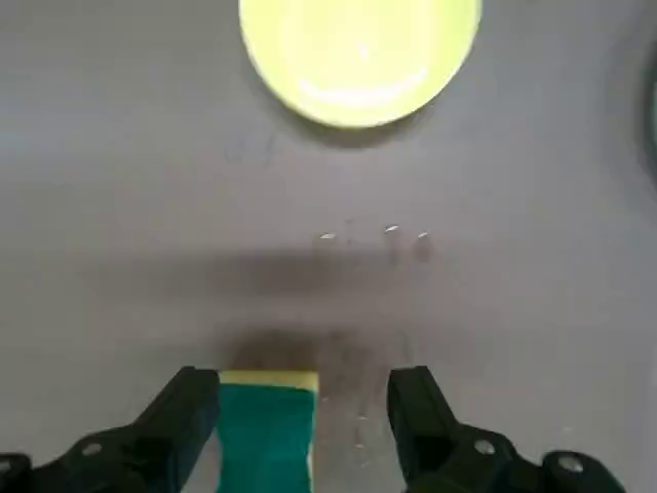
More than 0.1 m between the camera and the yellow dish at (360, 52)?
Yes
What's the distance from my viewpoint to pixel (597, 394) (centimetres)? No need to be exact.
About 27 cm
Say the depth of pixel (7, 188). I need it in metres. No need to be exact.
About 0.26 m
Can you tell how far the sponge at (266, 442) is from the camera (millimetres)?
About 253 mm
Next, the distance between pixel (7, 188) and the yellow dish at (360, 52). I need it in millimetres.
About 244 mm
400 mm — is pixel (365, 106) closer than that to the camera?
Yes
